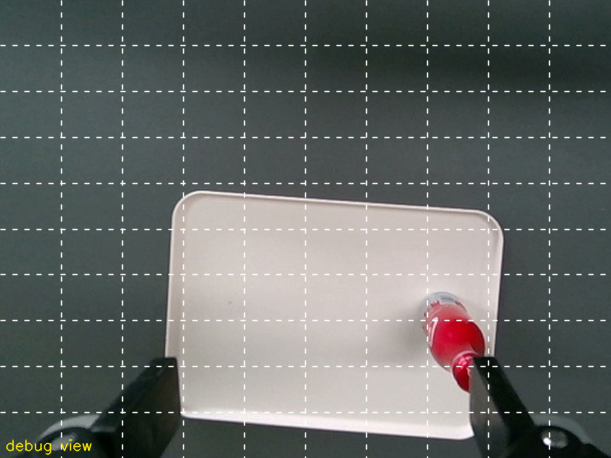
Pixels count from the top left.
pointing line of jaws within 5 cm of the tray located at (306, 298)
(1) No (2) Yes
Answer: 1
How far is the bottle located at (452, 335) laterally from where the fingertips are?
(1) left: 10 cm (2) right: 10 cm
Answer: 2
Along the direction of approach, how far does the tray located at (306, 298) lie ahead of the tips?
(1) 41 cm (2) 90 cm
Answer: 1
